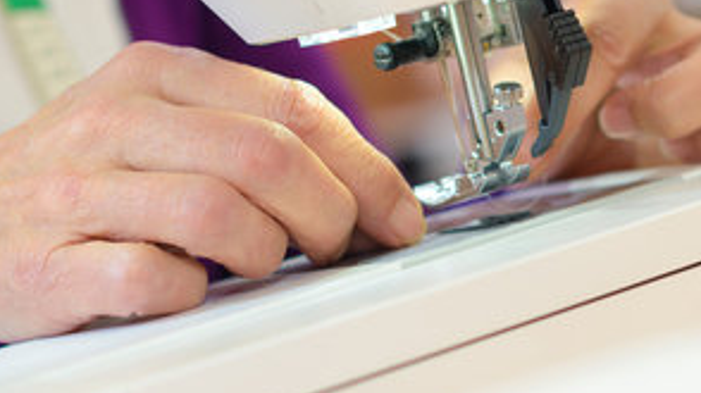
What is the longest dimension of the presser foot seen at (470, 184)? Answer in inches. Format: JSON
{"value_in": 1.3}
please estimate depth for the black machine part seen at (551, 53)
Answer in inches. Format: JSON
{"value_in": 20.8}
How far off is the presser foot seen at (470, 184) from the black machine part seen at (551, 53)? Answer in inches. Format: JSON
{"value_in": 1.8}
